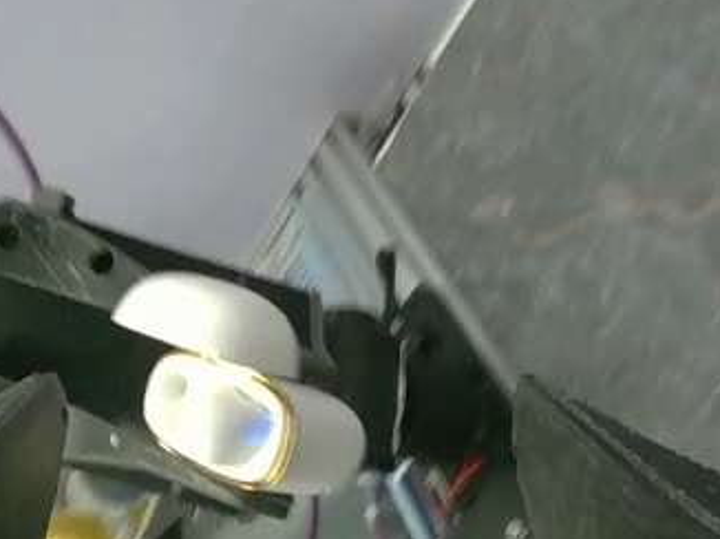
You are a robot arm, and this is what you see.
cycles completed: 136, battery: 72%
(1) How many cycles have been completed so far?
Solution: 136 cycles have been completed.
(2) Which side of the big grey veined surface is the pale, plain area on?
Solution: To its left
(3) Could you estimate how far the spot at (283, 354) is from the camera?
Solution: 18.6 centimetres
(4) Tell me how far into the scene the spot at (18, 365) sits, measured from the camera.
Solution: 24.5 centimetres
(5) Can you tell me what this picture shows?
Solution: A tilted, slightly blurry view from a gripper shows an open white rounded case with a bright interior and gold-coloured rim, with dark mechanical parts, wires and a grey veined surface around it.
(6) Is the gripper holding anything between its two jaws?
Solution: Nothing clearly gripped
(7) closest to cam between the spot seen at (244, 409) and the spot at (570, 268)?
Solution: The spot seen at (244, 409)
